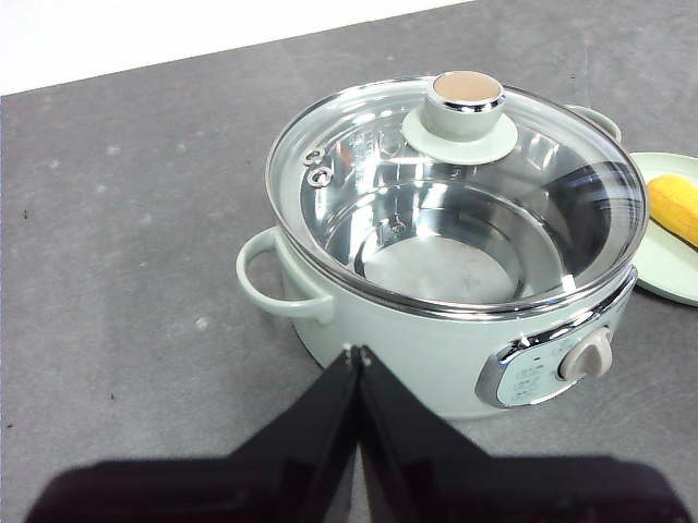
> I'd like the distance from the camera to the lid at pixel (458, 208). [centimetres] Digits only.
40.9
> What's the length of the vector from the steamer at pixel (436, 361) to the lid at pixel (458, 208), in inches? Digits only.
6.6
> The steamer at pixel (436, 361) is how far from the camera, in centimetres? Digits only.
28.0
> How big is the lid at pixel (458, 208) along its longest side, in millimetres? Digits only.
227
